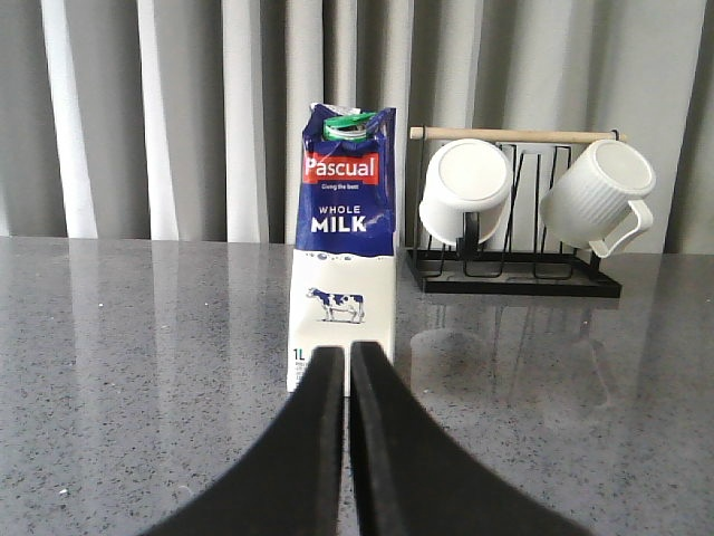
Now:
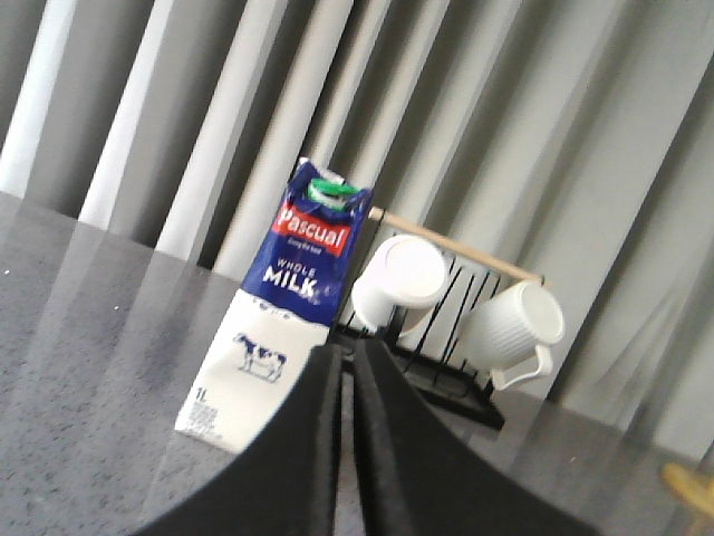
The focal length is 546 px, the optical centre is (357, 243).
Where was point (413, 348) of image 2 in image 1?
[501, 248]
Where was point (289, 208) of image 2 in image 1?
[311, 156]
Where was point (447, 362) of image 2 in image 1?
[543, 249]
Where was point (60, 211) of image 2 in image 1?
[132, 237]
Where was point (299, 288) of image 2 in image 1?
[350, 228]
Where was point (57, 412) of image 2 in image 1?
[178, 409]
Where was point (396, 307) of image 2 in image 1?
[466, 215]
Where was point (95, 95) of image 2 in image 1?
[121, 119]
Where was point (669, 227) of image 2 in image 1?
out of view
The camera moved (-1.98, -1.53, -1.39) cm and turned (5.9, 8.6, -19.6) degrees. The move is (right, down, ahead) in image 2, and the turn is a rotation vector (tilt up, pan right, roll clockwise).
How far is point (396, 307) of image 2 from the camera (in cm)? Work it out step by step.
Same point in image 1: (466, 215)
Lens distortion: small
Without the rotation = (466, 215) rotated by (-5.9, -8.6, 19.6) degrees = (378, 294)
Shift in x = 378 - 396 = -18 px
Pixels from centre = 378 - 357 = 21 px
Depth = (focal length * move right - pixels from centre * move ahead) / shift = (546 * (-1.98) - 21 * (-1.39)) / (-18) = (-1081.08 - (-29.19)) / (-18) = -1051.89 / (-18) = 58.4 cm
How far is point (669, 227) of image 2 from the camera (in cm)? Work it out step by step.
Same point in image 1: out of view, so can't triangulate
Depth by eye ~ 84.5 cm
